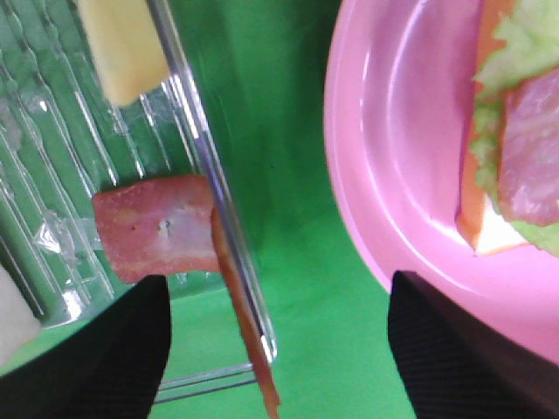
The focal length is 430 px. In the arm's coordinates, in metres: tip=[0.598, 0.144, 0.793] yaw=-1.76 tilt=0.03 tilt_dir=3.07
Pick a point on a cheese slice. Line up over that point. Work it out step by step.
Cheese slice: at (128, 57)
Spot straight below the gripper: (275, 211)
Error right in the picture ~ -0.030 m
Error up in the picture ~ 0.067 m
Picture right, in the arm's axes = (cos(yaw), sin(yaw)) = (cos(-1.76), sin(-1.76)) = (-0.188, -0.982)
Picture up, in the arm's axes = (-sin(yaw), cos(yaw)) = (0.982, -0.188)
Move = error right * picture right + error up * picture up = -0.030 * (-0.188, -0.982) + 0.067 * (0.982, -0.188) = (0.071, 0.017) m
Goal = tip + move = (0.598, 0.144) + (0.071, 0.017) = (0.669, 0.161) m
Length of the move = sqrt(0.071**2 + 0.017**2) = 0.073 m
Lined up to begin with (within 0.02 m)? 0.073 >= 0.02, so no
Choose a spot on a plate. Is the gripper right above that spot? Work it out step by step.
Plate: at (400, 89)
Spot straight below the gripper: (275, 211)
Error right in the picture ~ 0.043 m
Error up in the picture ~ 0.050 m
Picture right, in the arm's axes = (cos(yaw), sin(yaw)) = (cos(-1.76), sin(-1.76)) = (-0.188, -0.982)
Picture up, in the arm's axes = (-sin(yaw), cos(yaw)) = (0.982, -0.188)
Move = error right * picture right + error up * picture up = 0.043 * (-0.188, -0.982) + 0.050 * (0.982, -0.188) = (0.041, -0.052) m
Goal = tip + move = (0.598, 0.144) + (0.041, -0.052) = (0.639, 0.092) m
Length of the move = sqrt(0.041**2 + (-0.052)**2) = 0.066 m
Lined up (within 0.02 m)? 0.066 >= 0.02, so no
